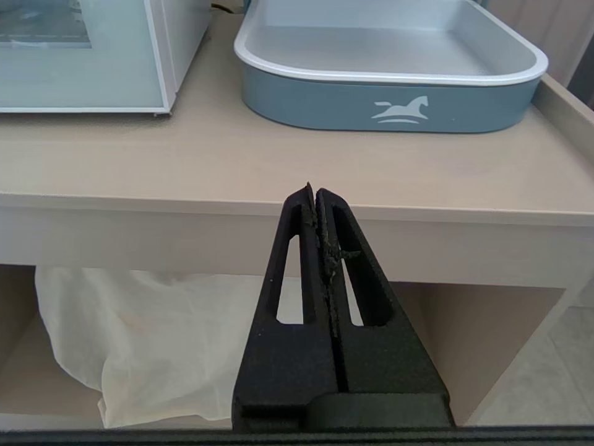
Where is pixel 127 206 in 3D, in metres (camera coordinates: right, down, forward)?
(-0.144, -0.014, 0.335)

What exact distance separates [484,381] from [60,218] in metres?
0.584

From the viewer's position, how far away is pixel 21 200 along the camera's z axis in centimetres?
33.3

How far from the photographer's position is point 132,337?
2.038 ft

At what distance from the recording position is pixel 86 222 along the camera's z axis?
35.0 centimetres

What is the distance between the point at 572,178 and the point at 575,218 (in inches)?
2.11

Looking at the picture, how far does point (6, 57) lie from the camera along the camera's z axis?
370 mm

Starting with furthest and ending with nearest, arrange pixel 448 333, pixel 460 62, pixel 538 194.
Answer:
pixel 448 333
pixel 460 62
pixel 538 194

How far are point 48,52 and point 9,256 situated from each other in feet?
0.658

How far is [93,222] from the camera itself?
0.350 meters

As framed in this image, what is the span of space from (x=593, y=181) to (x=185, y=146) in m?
0.375

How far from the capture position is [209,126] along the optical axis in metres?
0.419

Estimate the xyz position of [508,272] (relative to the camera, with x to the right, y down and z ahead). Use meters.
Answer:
(0.204, 0.048, 0.397)

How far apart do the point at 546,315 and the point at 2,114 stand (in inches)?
25.30

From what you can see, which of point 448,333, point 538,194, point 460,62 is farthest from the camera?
point 448,333

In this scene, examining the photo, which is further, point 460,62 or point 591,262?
point 460,62

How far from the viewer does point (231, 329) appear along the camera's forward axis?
58.2 cm

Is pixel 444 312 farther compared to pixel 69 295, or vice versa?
pixel 444 312

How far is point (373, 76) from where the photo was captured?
1.266 feet

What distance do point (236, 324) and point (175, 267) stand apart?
0.212 m

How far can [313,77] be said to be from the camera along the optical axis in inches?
15.13

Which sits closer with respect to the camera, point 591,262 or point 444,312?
point 591,262

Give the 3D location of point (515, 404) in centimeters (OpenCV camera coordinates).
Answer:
(58.4, 48.8, 109.5)
